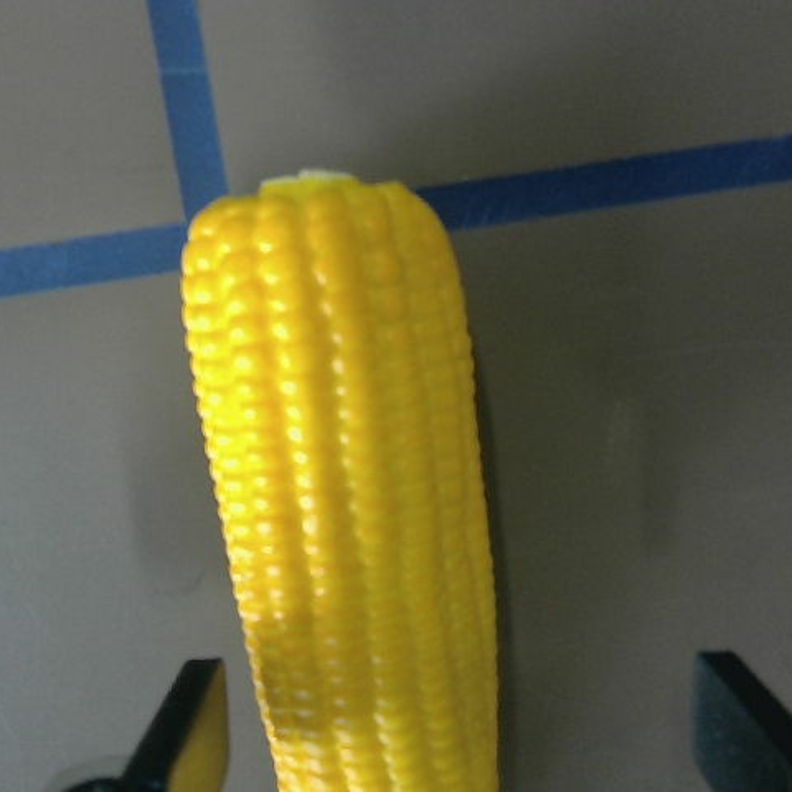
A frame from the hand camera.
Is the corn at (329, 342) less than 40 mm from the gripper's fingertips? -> No
